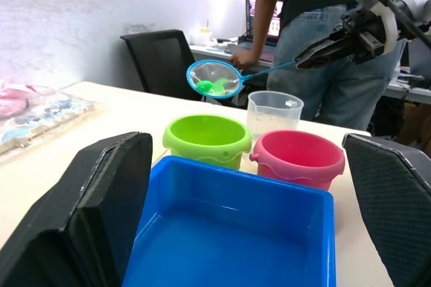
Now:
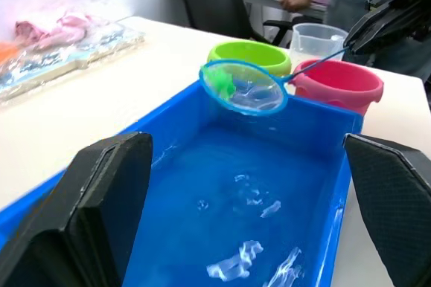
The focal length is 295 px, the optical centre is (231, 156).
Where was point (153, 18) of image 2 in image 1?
[104, 83]
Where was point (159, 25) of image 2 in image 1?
[111, 90]
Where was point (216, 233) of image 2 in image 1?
out of view
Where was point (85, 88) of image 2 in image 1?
[25, 171]
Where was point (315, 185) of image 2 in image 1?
[291, 273]
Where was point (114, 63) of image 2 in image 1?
[60, 137]
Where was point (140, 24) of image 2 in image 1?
[89, 91]
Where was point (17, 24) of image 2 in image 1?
out of view
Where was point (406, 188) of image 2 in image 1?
on the gripper
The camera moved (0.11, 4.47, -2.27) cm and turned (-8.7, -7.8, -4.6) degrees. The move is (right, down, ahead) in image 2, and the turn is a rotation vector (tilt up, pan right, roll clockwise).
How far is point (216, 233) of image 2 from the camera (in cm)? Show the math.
In image 1: out of view, so can't triangulate
Depth: about 25.5 cm
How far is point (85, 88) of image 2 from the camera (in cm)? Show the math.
In image 1: (25, 171)
Lens distortion: small
With the camera's turn undone = (25, 171) rotated by (8.7, 7.8, 4.6) degrees = (80, 113)
Disparity in y = 113 - 88 = 25 px
Pixels from centre = 113 - 156 = -43 px
Depth = (focal length * move down - pixels from centre * move ahead) / disparity = (295 * 4.47 - (-43) * (-2.27)) / 25 = (1318.65 - 97.61) / 25 = 1221.04 / 25 = 48.8 cm
